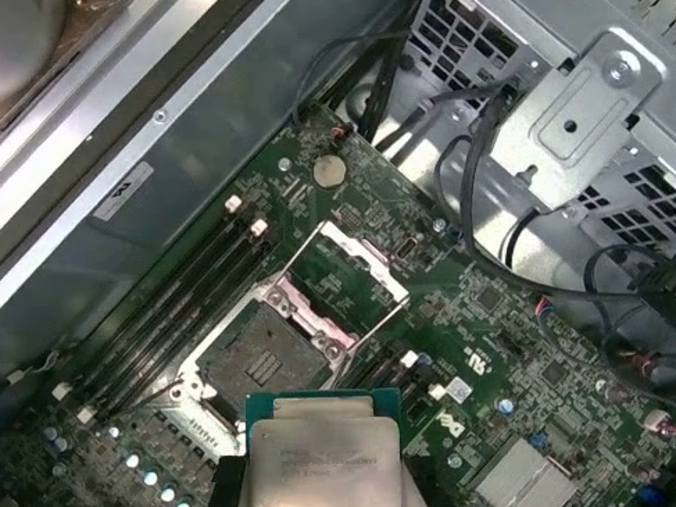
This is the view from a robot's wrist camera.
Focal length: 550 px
**Question:** How far is pixel column 390, row 197 from me, looking through this camera? [centimetres]
**Answer:** 34.0 cm

**Question:** What's the depth of pixel column 151, row 429 in this frame? [centimetres]
**Answer:** 31.3 cm

**Question:** Pixel column 85, row 346 vs pixel column 261, row 38, which is nearer the lens?
**Answer:** pixel column 261, row 38

**Question:** Determine whether pixel column 174, row 247 is positioned at a distance of less than 26 cm from the camera. Reply YES or NO.
**Answer:** NO

